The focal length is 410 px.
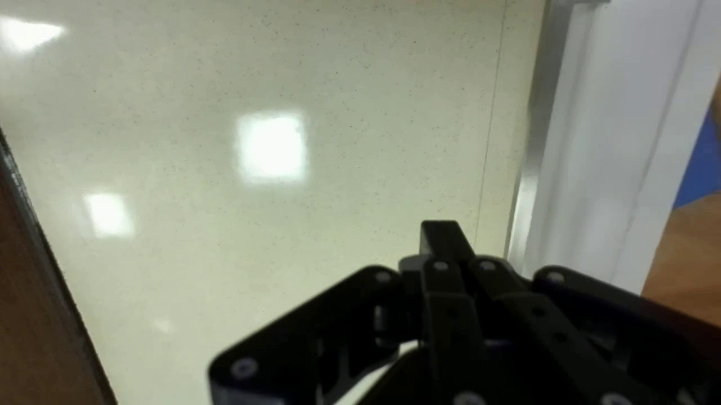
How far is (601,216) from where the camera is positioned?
0.256 m

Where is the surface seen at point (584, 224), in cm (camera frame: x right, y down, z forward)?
(14.8, 1.3, 27.6)

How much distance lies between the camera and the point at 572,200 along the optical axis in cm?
29.1

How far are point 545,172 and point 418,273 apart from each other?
0.210 metres

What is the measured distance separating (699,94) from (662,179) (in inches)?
1.72

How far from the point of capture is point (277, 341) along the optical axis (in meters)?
0.094

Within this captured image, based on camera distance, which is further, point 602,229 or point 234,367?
point 602,229

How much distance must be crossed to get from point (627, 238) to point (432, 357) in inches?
7.88

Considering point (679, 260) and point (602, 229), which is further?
point (679, 260)

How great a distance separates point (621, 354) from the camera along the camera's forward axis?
0.343ft

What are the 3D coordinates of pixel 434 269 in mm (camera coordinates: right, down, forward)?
(21, 20, 126)

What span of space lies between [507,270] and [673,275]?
0.344m

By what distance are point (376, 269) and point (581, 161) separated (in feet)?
0.716

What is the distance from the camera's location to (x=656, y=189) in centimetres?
21.4

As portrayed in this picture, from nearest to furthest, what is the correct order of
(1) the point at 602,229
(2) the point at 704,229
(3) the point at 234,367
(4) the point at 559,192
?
(3) the point at 234,367, (1) the point at 602,229, (4) the point at 559,192, (2) the point at 704,229

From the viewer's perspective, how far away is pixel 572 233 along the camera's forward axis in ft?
0.955

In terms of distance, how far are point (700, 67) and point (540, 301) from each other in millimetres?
162

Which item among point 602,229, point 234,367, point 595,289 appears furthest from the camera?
point 602,229

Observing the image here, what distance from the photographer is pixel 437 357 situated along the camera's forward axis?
81mm

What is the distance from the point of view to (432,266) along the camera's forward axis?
12.8 centimetres

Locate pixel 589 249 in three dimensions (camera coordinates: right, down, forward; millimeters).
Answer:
(146, 30, 268)

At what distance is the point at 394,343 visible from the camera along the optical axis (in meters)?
0.124
